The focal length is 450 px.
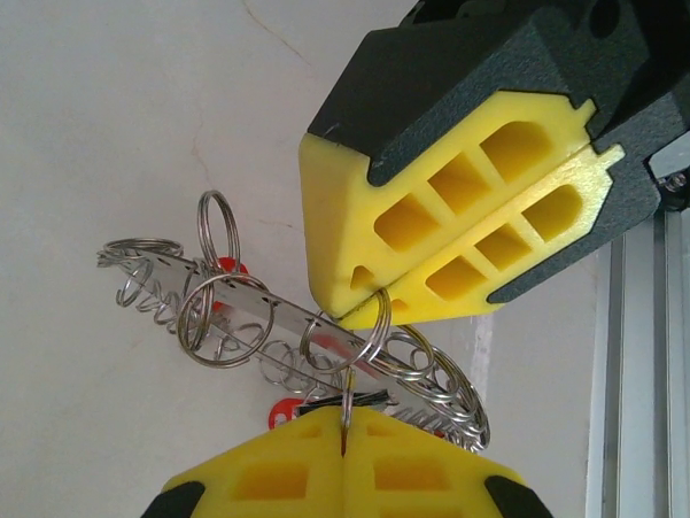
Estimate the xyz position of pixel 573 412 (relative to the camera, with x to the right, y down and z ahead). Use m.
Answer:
(0.130, 0.087, 0.255)

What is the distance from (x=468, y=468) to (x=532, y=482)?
211 millimetres

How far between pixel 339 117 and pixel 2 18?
1.053 feet

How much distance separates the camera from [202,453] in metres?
0.221

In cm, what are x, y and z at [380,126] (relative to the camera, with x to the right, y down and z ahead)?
(0.6, -2.3, 8.0)

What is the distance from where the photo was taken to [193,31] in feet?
1.009

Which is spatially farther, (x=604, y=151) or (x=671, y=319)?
(x=671, y=319)

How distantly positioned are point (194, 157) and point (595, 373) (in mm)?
272

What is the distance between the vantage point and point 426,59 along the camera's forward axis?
82mm

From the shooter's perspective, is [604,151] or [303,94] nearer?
[604,151]

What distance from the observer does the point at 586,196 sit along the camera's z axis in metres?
0.087

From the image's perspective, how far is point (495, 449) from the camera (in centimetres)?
24.2

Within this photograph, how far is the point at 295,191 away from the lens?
27.7 cm

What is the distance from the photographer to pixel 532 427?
0.249 metres

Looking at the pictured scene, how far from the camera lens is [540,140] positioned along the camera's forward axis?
80mm

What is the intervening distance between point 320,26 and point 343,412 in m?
0.309

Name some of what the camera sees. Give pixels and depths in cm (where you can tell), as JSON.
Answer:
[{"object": "aluminium rail", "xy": [636, 391], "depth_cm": 26.5}, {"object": "keys", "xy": [230, 267]}, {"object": "keyring", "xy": [257, 304]}]

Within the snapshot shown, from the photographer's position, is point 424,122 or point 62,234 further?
point 62,234
